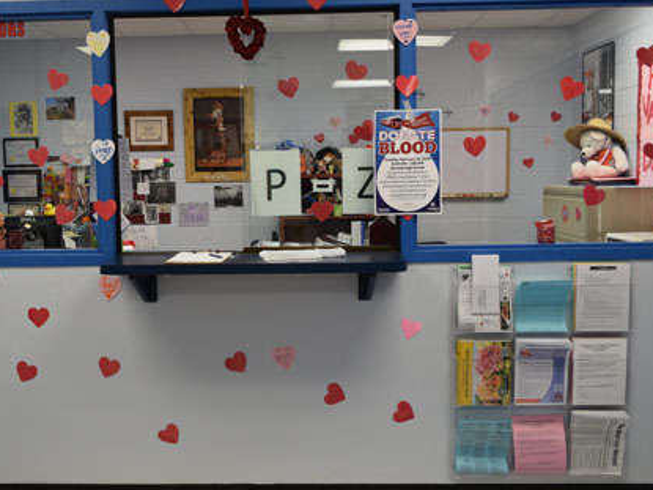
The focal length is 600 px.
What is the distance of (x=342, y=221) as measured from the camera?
252 cm

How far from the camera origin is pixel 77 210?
97.7 inches

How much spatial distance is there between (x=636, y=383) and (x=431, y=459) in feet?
2.91

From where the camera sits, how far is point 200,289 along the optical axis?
7.95 feet

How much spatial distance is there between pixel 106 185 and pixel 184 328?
67cm

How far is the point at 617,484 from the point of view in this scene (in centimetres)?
258

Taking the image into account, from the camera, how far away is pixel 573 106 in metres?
2.74

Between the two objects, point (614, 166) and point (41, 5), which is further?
point (614, 166)

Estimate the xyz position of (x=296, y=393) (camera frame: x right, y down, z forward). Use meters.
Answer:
(-0.13, 0.61, 2.48)

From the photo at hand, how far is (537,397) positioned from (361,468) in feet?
2.56

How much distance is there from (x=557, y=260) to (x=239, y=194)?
132cm

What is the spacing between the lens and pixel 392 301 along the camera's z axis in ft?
8.10

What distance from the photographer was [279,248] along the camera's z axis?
249 cm

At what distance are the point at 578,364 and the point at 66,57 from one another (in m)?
2.46

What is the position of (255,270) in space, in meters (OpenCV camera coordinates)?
(-0.25, 0.09, 2.12)

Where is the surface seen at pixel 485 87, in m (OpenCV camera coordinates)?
(0.71, -0.71, 2.76)

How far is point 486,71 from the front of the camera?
2.72m

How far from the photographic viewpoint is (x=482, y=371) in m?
2.49

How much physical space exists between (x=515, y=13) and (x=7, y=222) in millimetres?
2338
